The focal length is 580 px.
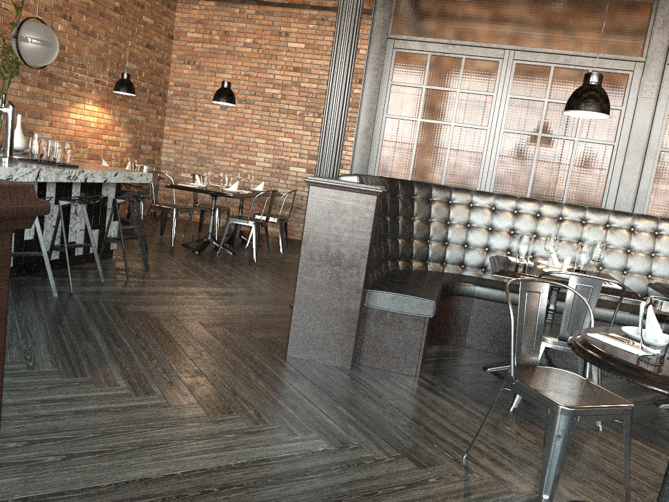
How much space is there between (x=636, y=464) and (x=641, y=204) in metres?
2.82

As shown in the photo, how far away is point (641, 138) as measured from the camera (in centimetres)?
495

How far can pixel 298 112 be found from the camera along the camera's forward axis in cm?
904

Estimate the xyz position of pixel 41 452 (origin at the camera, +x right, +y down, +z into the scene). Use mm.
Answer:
(-1121, 771, 2216)

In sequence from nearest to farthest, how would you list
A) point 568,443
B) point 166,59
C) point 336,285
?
point 568,443
point 336,285
point 166,59

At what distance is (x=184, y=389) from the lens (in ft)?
9.77

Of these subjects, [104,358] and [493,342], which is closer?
[104,358]

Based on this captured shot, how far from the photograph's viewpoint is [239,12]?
911 cm

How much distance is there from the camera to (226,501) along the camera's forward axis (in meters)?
2.08

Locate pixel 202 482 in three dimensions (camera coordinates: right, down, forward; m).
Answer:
(-0.49, 0.87, 2.18)

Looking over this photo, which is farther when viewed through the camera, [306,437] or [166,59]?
[166,59]

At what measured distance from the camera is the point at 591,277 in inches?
122

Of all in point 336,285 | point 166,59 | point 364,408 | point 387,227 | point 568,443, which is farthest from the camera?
point 166,59

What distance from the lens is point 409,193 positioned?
469cm

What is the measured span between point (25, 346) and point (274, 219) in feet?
15.1

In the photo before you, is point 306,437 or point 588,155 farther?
point 588,155

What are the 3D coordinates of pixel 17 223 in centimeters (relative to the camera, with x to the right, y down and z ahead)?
(-40, -3, 73)

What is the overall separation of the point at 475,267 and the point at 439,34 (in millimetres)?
2150

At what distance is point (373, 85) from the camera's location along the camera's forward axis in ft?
17.8

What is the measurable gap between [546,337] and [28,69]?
6.29 m

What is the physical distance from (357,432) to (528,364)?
86 cm

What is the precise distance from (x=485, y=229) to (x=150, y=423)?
3231 mm

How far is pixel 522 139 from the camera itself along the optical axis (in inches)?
204
